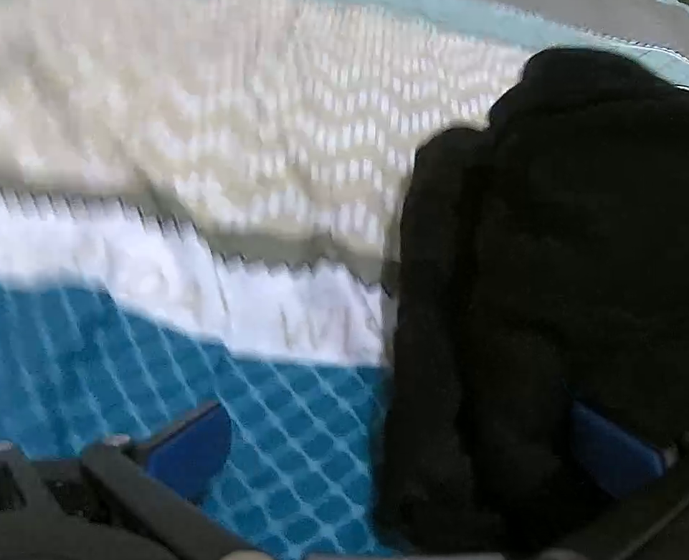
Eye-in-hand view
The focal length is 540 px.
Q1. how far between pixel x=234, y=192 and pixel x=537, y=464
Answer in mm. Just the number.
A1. 183

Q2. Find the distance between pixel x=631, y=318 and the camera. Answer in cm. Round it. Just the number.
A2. 14

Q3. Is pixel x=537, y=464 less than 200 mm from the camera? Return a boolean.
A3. true

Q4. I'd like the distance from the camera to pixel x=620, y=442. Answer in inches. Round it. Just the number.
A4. 4

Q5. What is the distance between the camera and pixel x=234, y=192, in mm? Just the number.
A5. 252

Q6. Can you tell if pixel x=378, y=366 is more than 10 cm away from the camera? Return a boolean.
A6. true

